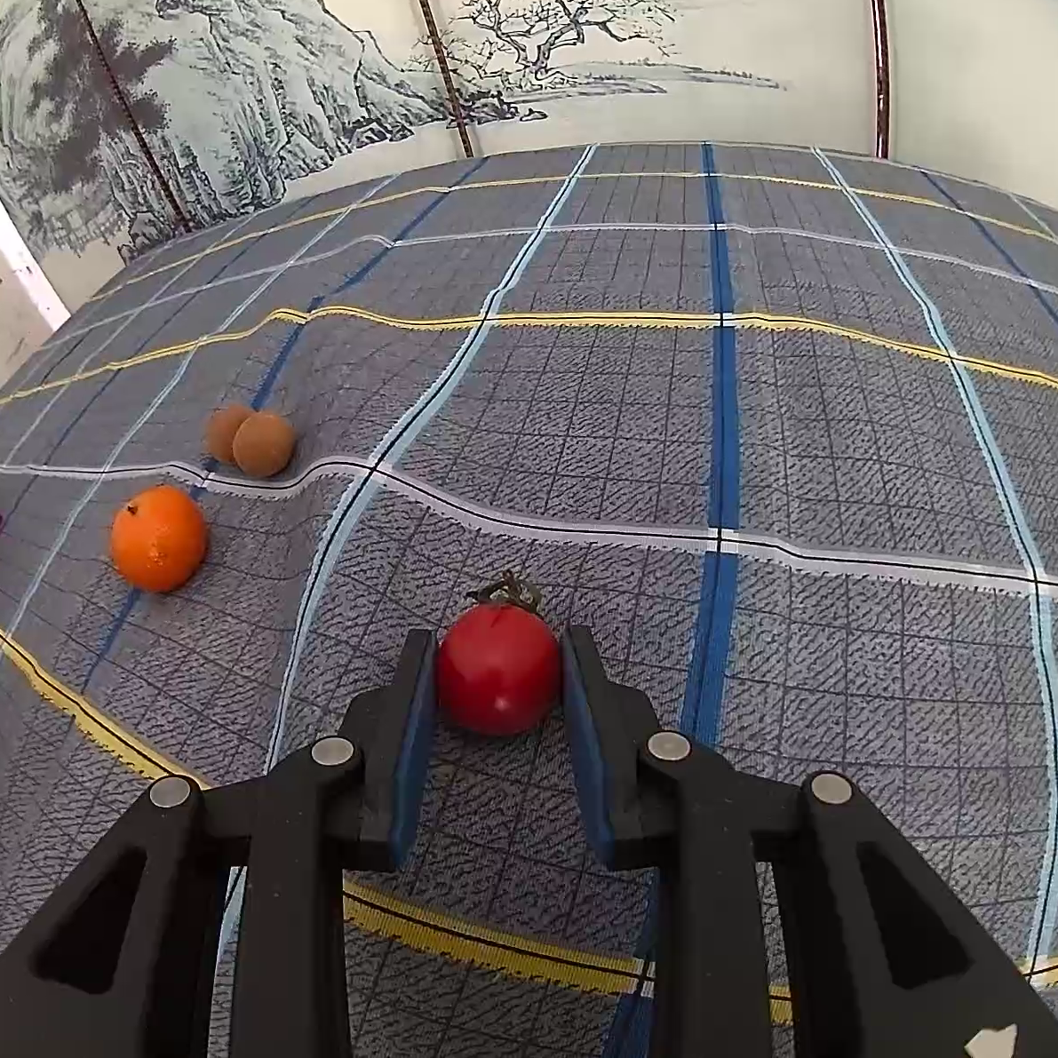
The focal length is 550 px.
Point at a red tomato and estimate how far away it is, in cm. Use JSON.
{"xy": [497, 681], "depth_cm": 10.6}
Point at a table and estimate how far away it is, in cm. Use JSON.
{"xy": [857, 437], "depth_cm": 14.8}
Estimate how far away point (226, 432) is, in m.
0.200
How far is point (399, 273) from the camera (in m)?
0.300
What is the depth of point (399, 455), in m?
0.170
